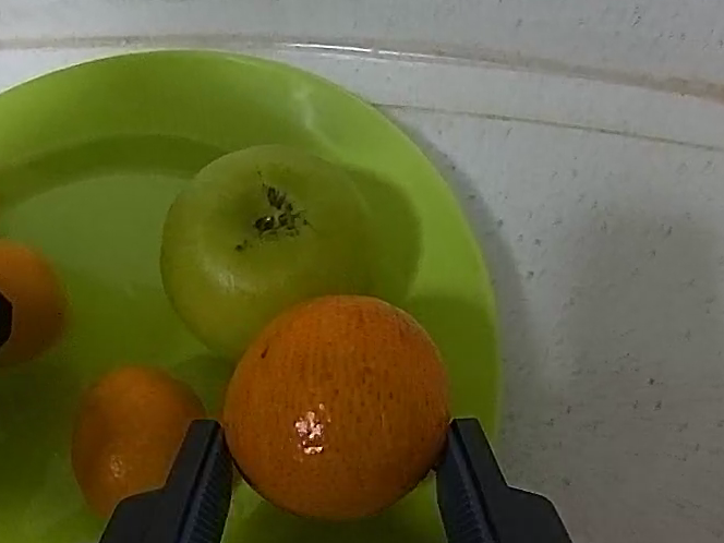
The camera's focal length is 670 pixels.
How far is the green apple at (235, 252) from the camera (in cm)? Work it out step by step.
Real span ~ 4.7 cm
Edges: (164, 288), (359, 192)
Span in pixels = sqrt((359 - 164)**2 + (288 - 192)**2) = 217 px
Distance = focal length * real span / span in pixels = 670 * 4.7 / 217 = 14.5 cm
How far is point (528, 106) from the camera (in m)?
0.219
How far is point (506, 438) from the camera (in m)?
0.155
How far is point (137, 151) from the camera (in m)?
0.208
